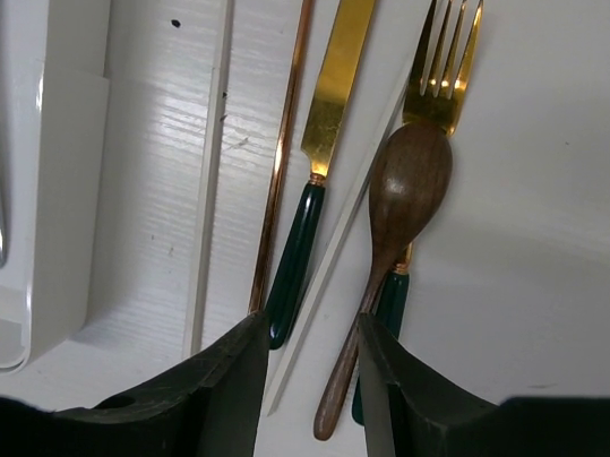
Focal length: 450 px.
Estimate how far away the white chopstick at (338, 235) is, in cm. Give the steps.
Actual span ~ 18.3 cm
Endpoints: (264, 415), (411, 59)
Span in the image = sqrt((411 - 264)**2 + (415 - 59)**2) = 385 px
Distance from the camera = focal length * actual span / span in the image = 450 * 18.3 / 385 = 21.4 cm
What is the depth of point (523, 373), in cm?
21.4
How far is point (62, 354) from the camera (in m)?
0.237
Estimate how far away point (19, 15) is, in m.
0.189
